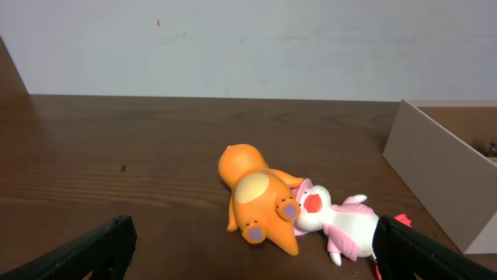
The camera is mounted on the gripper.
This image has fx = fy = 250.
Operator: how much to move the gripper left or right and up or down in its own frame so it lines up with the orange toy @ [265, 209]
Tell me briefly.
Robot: Move the gripper 0.014 m right and 0.096 m down.
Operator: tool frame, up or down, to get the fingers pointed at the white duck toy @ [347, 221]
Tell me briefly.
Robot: It's down in the gripper's frame.
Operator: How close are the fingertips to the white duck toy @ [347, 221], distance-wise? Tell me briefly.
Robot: The white duck toy @ [347, 221] is 0.196 m away.
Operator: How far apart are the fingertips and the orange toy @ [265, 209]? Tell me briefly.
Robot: I estimate 0.154 m.
